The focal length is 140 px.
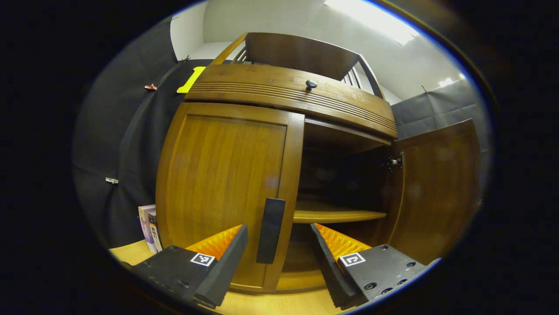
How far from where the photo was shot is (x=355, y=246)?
0.074 meters

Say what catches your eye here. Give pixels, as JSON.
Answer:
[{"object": "shoe cabinet", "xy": [279, 175]}, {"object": "flat black handle", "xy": [270, 229]}]

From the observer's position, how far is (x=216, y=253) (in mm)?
72

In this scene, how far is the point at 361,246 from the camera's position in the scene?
2.85 inches
